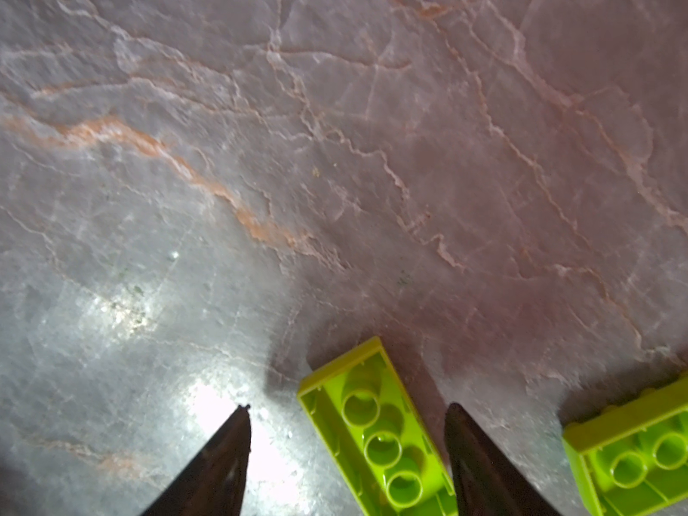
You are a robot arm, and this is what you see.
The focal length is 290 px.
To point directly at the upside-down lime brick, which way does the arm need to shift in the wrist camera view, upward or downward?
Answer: Down.
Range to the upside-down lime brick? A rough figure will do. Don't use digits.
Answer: Four inches.
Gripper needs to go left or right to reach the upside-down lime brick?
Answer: Right.
